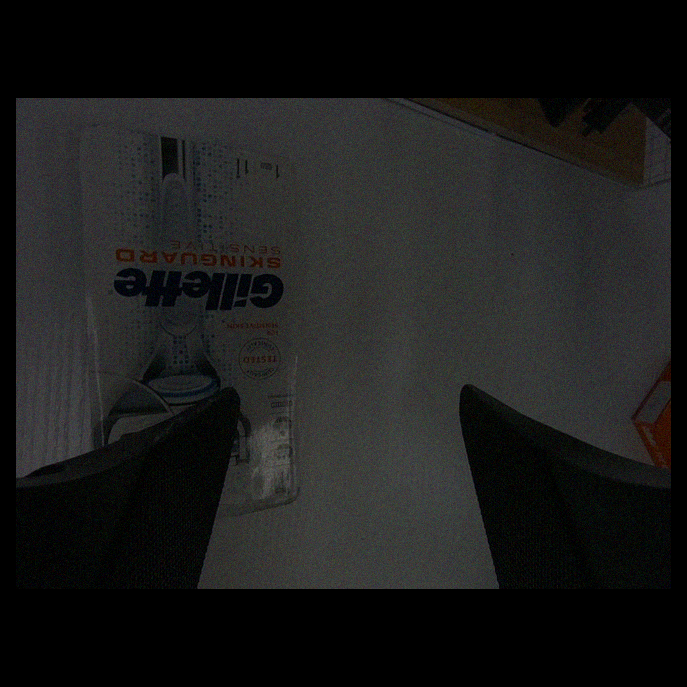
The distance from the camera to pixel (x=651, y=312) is 41.9 centimetres.
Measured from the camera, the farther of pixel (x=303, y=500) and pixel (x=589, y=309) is pixel (x=589, y=309).
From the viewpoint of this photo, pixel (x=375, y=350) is 27.8 centimetres away.
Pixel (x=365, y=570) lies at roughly 27.8 centimetres from the camera.
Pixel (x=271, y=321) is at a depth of 22.6 centimetres.
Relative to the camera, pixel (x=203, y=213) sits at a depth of 20.7 centimetres.
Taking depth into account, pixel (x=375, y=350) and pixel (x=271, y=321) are 8.3 centimetres apart.
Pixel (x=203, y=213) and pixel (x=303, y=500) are 18.2 centimetres apart.
